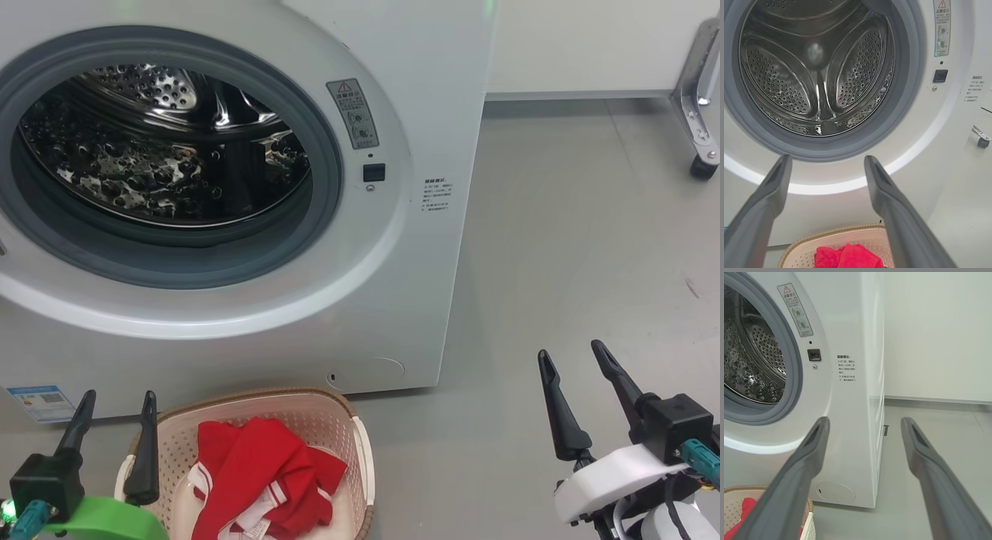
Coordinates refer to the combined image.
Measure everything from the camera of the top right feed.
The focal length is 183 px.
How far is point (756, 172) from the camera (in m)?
0.361
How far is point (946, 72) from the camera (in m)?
0.294
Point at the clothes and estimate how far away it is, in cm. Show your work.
Position in the image: (848, 256)
Opposite edges: (813, 255), (877, 255)
Apparent span = 877 - 813 = 64 px
Real span ≈ 13.0 cm
Distance from the camera = focal length × real span / apparent span = 183 × 13.0 / 64 = 37.2 cm
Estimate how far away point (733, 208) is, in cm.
38.3
